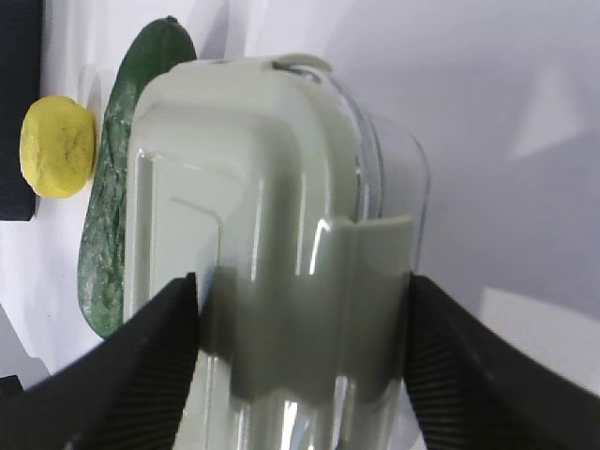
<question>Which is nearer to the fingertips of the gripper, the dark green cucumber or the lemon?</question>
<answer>dark green cucumber</answer>
